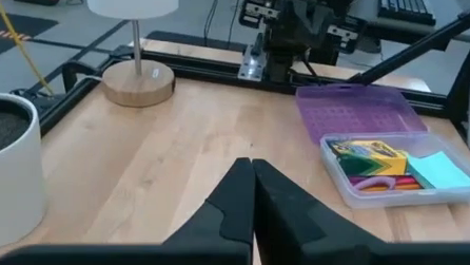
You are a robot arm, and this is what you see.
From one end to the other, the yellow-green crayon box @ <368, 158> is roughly 10.2 cm.
